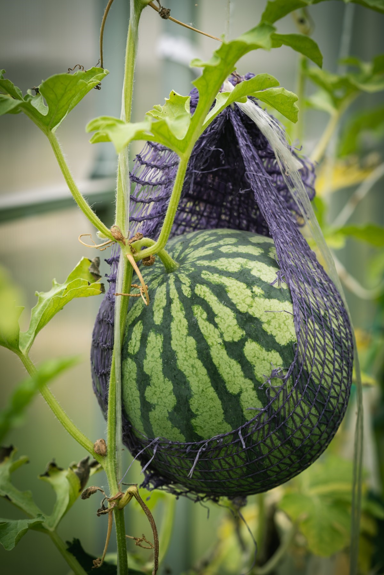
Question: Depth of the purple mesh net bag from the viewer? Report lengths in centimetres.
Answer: Approximately 55.3 cm

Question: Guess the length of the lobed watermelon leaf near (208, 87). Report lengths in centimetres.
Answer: Approximately 16.4 cm

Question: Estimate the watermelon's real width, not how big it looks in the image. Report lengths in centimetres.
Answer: Approximately 16.3 cm

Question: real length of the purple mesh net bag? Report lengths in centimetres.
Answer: Approximately 32.9 cm

